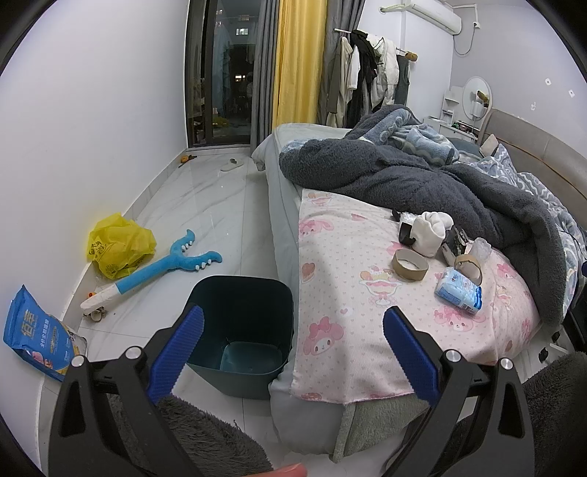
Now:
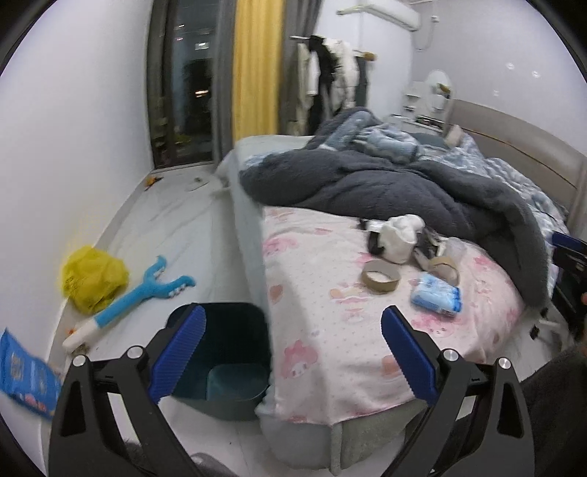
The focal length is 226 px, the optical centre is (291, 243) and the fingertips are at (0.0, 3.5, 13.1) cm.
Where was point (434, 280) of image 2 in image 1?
[458, 276]
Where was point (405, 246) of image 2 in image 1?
[435, 240]
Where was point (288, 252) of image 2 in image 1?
[322, 233]
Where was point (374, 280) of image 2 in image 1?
[404, 267]
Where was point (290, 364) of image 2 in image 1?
[314, 340]
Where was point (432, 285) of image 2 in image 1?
[457, 280]
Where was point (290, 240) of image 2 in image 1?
[325, 223]
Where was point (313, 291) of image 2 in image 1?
[345, 271]
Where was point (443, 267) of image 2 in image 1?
[468, 265]
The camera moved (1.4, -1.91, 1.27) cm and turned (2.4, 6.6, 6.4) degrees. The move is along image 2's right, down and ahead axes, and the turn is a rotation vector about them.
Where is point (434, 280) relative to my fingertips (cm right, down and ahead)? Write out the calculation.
Same point in image 1: (458, 276)
Lens distortion: too large to triangulate
Estimated depth ≈ 26.4 cm
Right of the camera ≈ 19.7 cm
Down from the camera ≈ 5.2 cm
Offset = (right, down, depth) - fingertips = (19.7, 5.2, 26.4) - (0.0, 3.5, 13.1) = (19.7, 1.7, 13.3) cm
Between the fingers? no
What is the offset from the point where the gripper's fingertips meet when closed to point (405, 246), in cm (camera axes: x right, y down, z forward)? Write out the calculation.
Same point in image 1: (435, 240)
Lens distortion: too large to triangulate
Estimated depth ≈ 30.1 cm
Right of the camera ≈ 16.7 cm
Down from the camera ≈ 0.5 cm
Offset = (right, down, depth) - fingertips = (16.7, 0.5, 30.1) - (0.0, 3.5, 13.1) = (16.7, -3.0, 17.0) cm
Between the fingers? no
